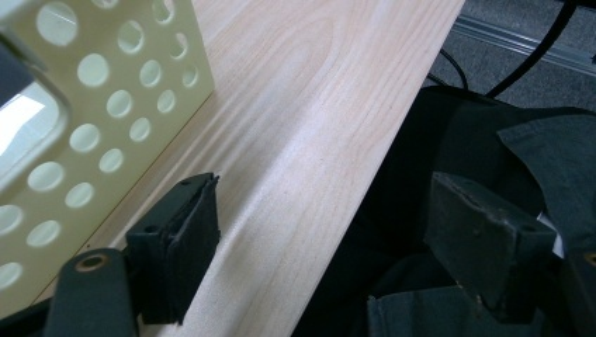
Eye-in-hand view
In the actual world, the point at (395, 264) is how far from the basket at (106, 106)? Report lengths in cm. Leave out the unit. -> 19.4
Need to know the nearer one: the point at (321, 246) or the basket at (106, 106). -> basket at (106, 106)
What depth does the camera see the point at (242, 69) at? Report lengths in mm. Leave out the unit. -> 155
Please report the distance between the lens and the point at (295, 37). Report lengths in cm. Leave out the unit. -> 16.5
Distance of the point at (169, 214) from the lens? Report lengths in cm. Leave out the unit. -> 6.9
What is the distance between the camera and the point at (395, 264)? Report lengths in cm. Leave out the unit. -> 21.2
